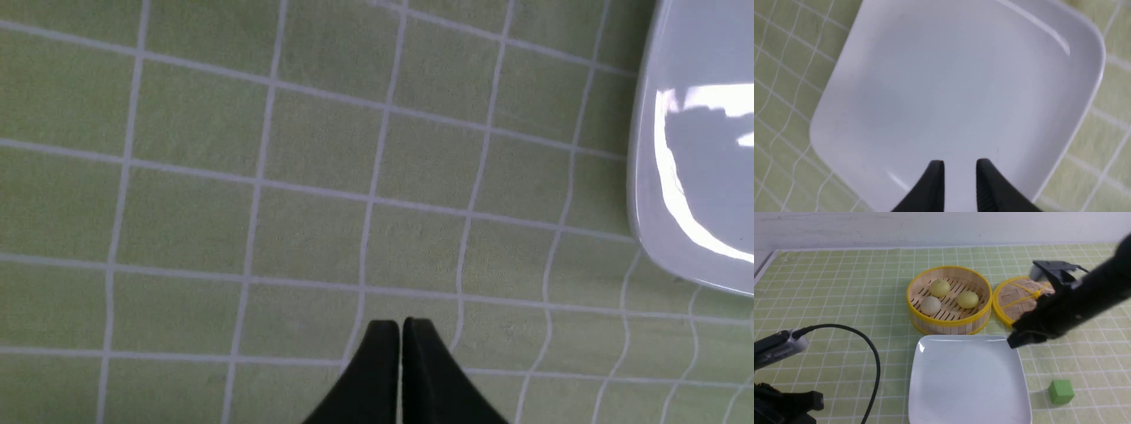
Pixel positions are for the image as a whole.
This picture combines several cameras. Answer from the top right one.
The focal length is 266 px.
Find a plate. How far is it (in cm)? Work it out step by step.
Position in the image: (942, 88)
Edge pixels: (817, 105), (1087, 105)
Size in pixels = 1087 − 817 = 270 px
Real size ≈ 28.2 cm
Depth = focal length × real size / size in pixels = 266 × 28.2 / 270 = 27.8 cm
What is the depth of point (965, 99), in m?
0.263
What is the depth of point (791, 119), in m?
0.362
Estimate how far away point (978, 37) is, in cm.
25.7
